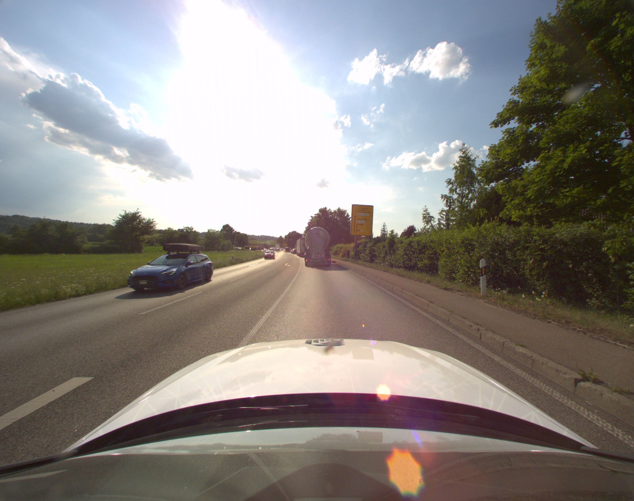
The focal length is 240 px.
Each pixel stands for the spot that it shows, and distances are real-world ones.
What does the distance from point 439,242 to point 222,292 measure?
9605mm

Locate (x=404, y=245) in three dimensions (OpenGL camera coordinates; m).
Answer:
(5.21, 0.20, -14.95)

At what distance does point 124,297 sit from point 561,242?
1292cm

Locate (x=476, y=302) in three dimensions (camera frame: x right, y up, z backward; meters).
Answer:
(3.95, -1.35, -6.06)

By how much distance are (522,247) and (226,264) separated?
22.9 metres

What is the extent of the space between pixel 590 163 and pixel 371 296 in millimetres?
6907

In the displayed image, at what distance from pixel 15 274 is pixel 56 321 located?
1026cm

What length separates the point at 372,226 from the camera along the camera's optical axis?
27383mm

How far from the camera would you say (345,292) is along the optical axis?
28.3 ft

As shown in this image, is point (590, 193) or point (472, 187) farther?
point (472, 187)

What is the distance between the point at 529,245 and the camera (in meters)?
6.14

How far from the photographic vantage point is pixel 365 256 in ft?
77.9

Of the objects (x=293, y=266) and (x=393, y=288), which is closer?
(x=393, y=288)

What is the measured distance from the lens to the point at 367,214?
27.4 metres

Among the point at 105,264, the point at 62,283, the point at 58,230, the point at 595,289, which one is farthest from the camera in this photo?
the point at 58,230

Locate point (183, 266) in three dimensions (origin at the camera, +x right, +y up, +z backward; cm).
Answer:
(-595, -73, -1023)

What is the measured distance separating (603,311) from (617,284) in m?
0.66

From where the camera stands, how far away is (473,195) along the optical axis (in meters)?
15.3

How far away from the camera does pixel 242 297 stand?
315 inches

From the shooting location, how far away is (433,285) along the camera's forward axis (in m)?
9.10

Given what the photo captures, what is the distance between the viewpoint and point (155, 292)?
8864mm

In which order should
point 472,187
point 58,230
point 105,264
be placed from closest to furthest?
point 472,187 → point 105,264 → point 58,230

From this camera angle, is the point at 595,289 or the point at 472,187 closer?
the point at 595,289
